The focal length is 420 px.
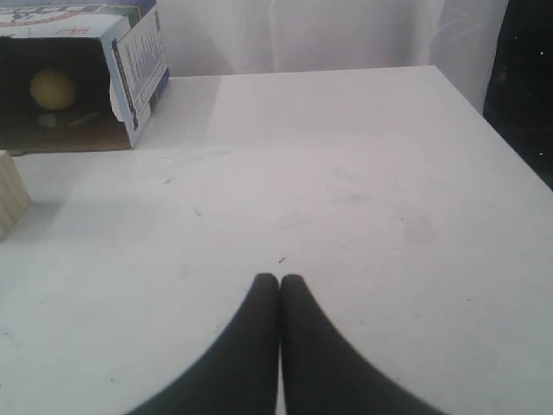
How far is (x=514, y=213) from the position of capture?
32.9cm

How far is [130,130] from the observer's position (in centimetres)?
44.8

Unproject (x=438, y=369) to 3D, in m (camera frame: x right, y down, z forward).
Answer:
(0.085, 0.095, 0.225)

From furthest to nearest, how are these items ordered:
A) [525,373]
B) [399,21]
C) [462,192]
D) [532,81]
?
[532,81], [399,21], [462,192], [525,373]

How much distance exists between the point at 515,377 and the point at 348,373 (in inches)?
7.82

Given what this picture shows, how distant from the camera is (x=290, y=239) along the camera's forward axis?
31.8cm

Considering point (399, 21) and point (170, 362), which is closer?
point (170, 362)

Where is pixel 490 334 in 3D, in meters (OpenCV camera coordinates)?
(0.121, 0.082, 0.242)

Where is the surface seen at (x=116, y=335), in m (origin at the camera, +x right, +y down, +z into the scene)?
(-0.095, 0.087, 0.256)

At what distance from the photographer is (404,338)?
242mm

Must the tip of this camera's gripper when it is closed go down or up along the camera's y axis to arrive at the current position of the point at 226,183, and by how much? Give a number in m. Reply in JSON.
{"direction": "up", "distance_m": 0.038}

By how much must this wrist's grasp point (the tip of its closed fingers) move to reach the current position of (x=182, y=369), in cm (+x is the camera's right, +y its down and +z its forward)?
(-5.2, 6.5, 11.4)

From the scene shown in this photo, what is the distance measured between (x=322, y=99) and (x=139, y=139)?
22.6 centimetres

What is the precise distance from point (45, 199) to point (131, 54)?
18.4 centimetres

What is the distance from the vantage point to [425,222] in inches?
12.83

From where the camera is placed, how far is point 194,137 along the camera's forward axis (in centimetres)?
46.7

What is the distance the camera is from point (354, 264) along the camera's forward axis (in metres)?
0.29

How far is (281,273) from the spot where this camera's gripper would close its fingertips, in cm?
17.1

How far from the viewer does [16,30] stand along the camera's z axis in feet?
1.33

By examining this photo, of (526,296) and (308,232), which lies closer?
(526,296)

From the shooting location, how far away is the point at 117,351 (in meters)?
0.25

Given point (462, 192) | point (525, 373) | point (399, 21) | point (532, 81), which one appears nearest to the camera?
point (525, 373)

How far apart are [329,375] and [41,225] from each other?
1.132 feet

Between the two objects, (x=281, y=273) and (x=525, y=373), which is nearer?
(x=525, y=373)

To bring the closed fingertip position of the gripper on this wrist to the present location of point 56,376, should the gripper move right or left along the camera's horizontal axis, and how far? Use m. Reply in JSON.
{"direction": "left", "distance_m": 0.121}

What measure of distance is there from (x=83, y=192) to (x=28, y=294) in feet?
0.40

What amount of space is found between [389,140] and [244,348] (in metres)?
0.39
